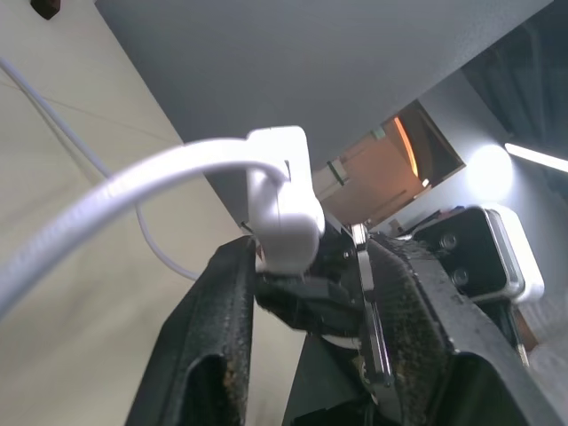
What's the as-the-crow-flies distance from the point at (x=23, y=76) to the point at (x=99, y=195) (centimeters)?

33.7 centimeters.

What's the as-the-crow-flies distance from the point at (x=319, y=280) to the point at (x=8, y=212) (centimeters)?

20.7 centimeters.

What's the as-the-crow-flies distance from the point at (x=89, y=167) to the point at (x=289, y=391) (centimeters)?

32.5 centimeters.

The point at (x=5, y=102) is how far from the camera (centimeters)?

27.4 centimeters.

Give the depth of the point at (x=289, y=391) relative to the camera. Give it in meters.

0.407 meters.

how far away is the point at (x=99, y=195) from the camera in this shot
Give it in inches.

2.7 inches.

